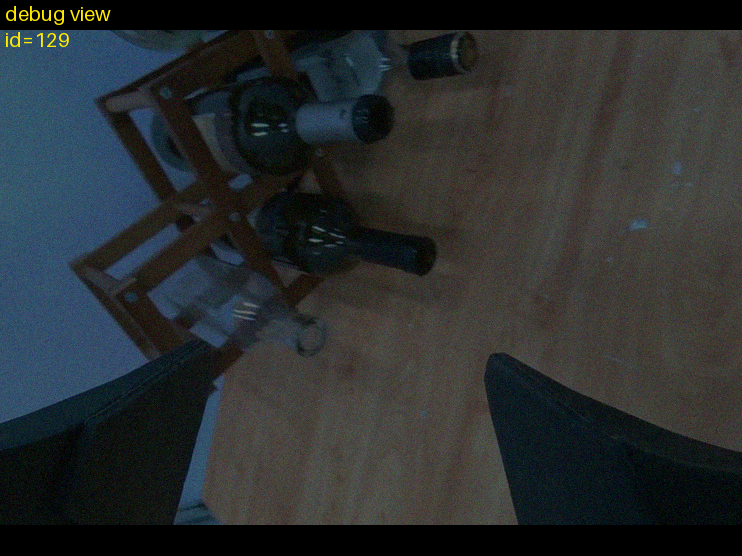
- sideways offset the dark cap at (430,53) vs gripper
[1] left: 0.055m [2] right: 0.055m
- [2] right: 0.055m
